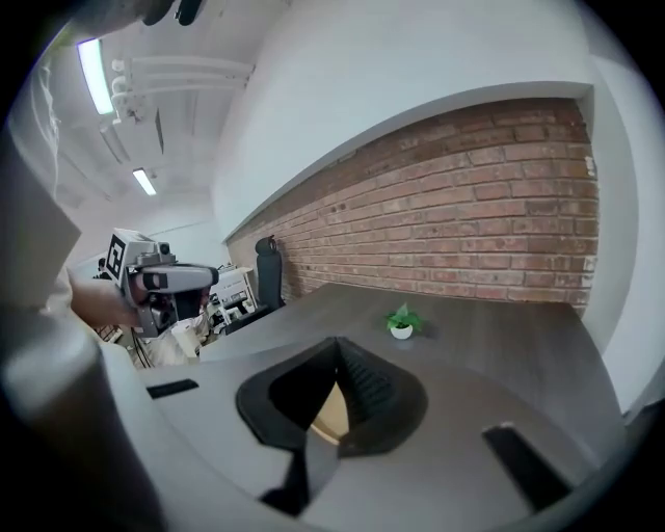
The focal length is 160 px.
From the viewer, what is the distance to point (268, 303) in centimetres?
132.7

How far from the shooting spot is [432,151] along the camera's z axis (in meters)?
0.44

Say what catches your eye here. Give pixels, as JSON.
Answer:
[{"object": "container", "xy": [329, 413]}]

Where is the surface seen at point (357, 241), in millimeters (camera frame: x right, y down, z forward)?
(105, -105, 804)

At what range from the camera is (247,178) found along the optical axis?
1275mm

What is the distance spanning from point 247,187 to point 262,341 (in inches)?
56.90

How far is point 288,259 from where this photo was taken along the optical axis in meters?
1.40

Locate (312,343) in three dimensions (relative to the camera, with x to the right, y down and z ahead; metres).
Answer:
(-0.084, 0.271, 0.480)

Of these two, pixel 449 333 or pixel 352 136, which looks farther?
pixel 352 136

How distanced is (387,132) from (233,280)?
6.592 feet

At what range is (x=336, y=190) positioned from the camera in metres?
0.80

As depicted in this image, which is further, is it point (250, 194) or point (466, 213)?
point (250, 194)

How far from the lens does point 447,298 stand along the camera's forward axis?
0.54 meters

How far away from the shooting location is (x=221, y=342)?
531 mm

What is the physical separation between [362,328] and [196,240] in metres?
4.95

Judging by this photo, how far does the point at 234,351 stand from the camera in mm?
472

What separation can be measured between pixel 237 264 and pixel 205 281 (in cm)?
394.1

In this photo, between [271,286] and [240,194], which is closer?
[271,286]
